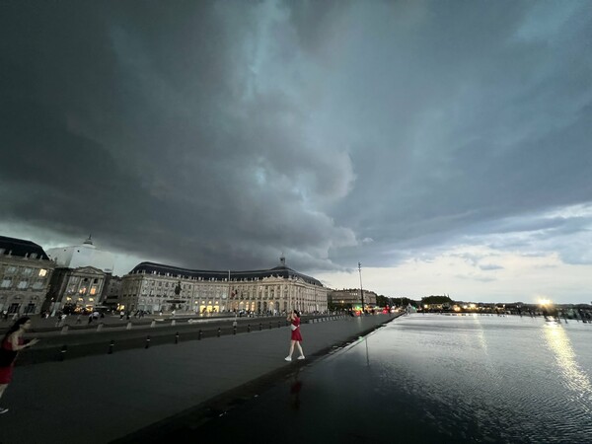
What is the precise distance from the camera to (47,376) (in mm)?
10070

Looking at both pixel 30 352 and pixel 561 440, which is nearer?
pixel 561 440

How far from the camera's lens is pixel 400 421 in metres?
6.14

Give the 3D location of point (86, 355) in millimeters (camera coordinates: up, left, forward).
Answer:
(-7606, 11928, 15016)

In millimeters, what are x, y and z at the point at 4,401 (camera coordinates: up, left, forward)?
(-4924, 8018, 7258)

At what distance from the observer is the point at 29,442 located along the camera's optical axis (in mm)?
5016

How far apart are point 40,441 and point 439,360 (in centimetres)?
1563

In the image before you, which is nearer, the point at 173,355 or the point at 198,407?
the point at 198,407

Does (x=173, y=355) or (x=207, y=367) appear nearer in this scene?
(x=207, y=367)

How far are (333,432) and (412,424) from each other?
6.32ft

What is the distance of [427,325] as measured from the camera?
46469mm

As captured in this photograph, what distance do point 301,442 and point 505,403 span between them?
21.7 feet

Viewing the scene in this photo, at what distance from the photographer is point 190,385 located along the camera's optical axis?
886cm

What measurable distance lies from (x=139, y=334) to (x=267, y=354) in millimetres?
19678

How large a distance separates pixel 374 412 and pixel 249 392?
3822 mm

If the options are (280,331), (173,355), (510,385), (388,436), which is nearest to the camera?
(388,436)

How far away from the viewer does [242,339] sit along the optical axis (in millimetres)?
22031

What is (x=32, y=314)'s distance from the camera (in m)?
79.4

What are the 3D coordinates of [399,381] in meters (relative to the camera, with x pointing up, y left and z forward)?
(-5.92, -3.83, 9.81)

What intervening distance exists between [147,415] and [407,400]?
6999 mm

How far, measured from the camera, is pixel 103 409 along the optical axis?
22.0 feet

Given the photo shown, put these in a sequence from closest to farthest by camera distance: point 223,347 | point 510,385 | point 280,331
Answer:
point 510,385, point 223,347, point 280,331

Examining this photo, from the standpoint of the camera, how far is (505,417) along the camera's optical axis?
6574 millimetres
